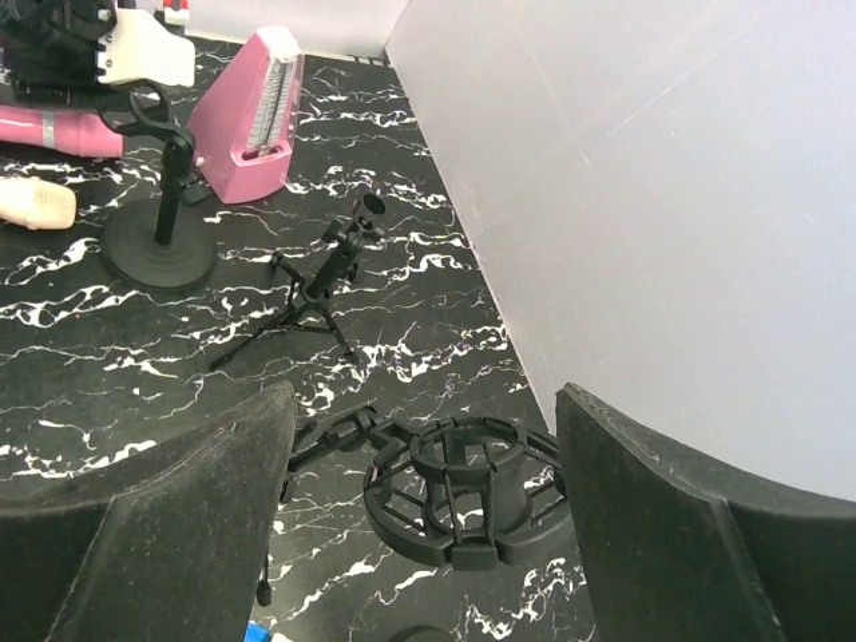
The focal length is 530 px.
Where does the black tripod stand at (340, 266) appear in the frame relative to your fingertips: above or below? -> above
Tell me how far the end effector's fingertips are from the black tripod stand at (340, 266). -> ~35.2 centimeters
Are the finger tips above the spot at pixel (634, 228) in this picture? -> no
